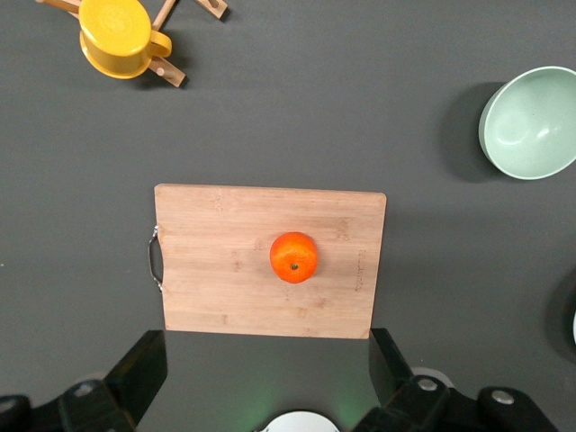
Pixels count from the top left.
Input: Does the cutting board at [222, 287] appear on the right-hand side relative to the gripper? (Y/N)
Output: N
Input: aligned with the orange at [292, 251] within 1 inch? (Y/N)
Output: Y
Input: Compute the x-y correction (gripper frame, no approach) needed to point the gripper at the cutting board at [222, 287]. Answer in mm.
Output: left by 96 millimeters and down by 76 millimeters
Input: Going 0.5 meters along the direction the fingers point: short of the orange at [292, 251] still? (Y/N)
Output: N
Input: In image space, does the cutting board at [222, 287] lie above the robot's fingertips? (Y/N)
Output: Y
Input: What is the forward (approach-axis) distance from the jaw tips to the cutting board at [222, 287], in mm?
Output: 371 millimeters
